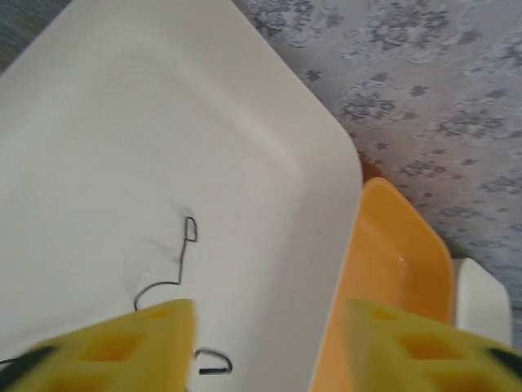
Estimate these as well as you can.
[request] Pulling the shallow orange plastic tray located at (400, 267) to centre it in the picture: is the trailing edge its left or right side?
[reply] right
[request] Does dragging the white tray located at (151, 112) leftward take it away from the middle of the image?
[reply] yes
